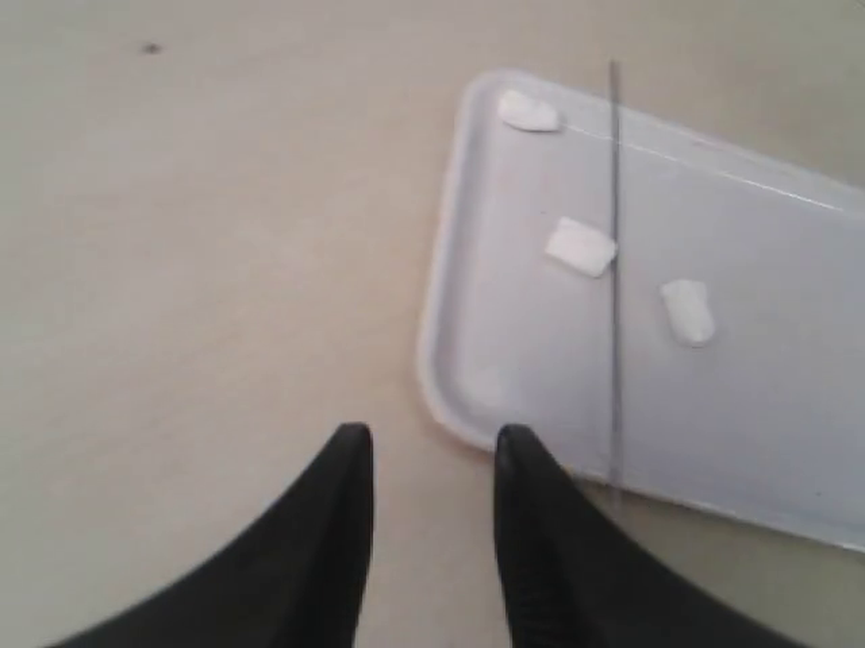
For a two-finger grasp, how wide is the white block @ <581, 246> in mm?
Answer:
approximately 28 millimetres
